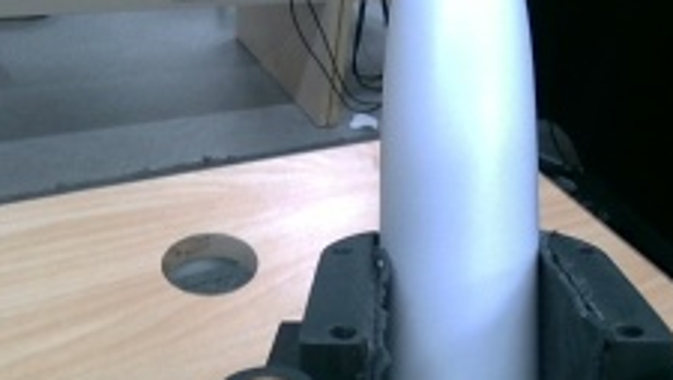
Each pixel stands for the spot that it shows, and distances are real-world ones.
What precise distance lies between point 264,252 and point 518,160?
274 millimetres

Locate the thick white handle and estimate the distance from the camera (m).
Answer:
(459, 192), 0.094 m

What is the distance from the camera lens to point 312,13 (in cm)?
147.6

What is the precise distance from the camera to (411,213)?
9.6 cm

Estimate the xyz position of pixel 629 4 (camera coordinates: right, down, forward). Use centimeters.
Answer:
(44.9, -28.3, 98.7)

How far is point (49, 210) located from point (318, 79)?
1274 mm

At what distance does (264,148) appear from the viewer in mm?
1559

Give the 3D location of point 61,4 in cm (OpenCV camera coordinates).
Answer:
(-50.0, -33.6, 126.6)

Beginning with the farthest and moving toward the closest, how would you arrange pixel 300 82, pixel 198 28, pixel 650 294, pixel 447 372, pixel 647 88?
pixel 198 28 > pixel 300 82 > pixel 647 88 > pixel 650 294 > pixel 447 372

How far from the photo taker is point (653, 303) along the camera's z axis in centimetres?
35.9

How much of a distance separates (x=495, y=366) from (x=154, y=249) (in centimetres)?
28.7

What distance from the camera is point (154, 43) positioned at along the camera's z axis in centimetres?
194.4

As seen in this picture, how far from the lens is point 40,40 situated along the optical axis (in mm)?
1874

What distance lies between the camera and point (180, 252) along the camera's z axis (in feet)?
1.155

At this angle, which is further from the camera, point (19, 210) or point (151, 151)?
point (151, 151)

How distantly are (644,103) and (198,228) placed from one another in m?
0.843

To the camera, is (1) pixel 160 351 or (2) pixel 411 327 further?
(1) pixel 160 351

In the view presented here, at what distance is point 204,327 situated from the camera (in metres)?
0.310
